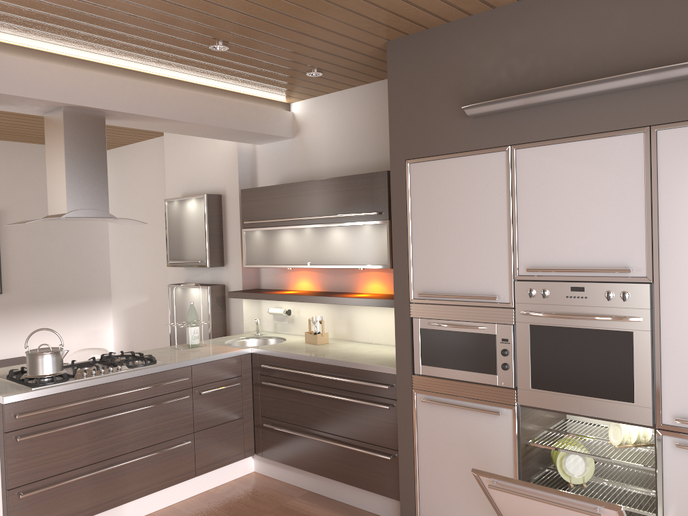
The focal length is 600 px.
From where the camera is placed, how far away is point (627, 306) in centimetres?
247

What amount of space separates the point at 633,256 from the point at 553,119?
693 mm

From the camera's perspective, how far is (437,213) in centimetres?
308

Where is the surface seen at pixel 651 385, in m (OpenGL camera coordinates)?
(1.25, -0.52, -2.43)

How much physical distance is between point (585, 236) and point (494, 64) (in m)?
0.92

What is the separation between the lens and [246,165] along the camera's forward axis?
16.0 feet

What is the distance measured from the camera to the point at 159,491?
3690mm

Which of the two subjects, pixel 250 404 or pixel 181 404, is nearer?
pixel 181 404

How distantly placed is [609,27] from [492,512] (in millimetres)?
2291

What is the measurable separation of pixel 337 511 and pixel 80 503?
1.45m

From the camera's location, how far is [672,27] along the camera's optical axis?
2.33 meters

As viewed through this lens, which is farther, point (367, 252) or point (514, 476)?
point (367, 252)

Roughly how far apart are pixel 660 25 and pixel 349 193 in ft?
6.46

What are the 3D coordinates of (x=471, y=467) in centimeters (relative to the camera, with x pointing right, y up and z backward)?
(64, -106, -301)

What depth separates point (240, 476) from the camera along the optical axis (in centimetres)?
417

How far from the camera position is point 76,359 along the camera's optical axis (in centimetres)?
466

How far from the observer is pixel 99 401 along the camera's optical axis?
3.32m

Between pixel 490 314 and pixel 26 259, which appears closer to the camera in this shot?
pixel 490 314

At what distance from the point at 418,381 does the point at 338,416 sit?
0.69 meters

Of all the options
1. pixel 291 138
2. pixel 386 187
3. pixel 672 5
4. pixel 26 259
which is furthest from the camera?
pixel 26 259

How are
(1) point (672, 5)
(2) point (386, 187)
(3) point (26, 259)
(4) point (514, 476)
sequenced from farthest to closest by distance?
(3) point (26, 259) > (2) point (386, 187) > (4) point (514, 476) > (1) point (672, 5)

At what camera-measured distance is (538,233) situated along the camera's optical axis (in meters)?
2.73

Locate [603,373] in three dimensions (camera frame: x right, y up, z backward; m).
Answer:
(1.11, -0.49, -2.56)
